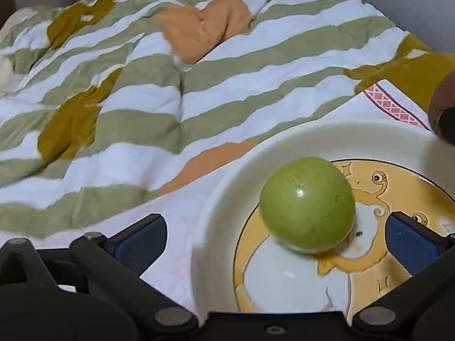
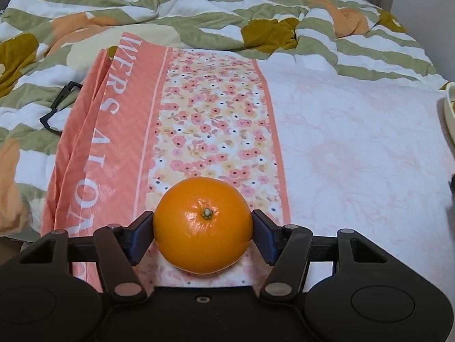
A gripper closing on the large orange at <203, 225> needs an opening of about 0.055 metres.
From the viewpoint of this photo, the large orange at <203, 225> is 0.125 metres away.
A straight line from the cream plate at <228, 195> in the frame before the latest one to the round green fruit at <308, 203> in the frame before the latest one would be 0.053 metres long.
